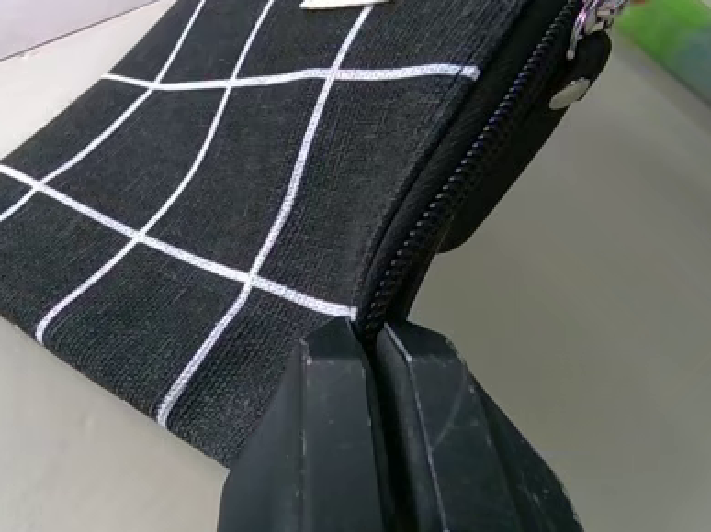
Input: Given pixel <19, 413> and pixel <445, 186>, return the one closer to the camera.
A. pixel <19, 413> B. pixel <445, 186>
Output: B
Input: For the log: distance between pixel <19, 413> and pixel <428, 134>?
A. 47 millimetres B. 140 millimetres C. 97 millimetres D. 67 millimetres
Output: C
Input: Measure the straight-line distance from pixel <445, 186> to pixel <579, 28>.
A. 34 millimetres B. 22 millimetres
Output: A
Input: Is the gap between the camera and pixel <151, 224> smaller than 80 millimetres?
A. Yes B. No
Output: B
